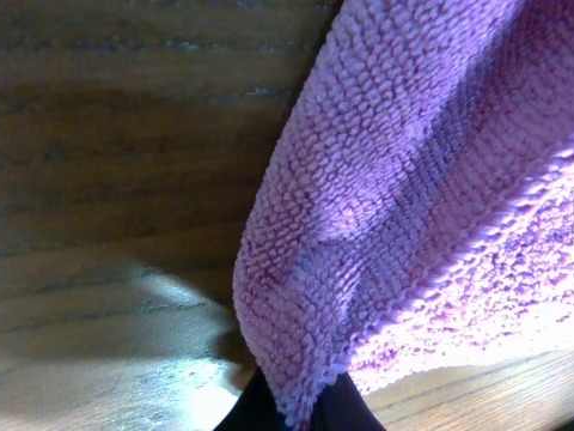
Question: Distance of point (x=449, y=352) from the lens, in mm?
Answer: 100mm

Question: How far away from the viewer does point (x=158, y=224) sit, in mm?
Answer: 65mm

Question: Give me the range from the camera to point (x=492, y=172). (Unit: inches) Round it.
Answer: 3in

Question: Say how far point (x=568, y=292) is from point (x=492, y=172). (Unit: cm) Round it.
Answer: 6cm

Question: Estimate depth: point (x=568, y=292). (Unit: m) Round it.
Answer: 0.11m

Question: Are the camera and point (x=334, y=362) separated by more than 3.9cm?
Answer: yes

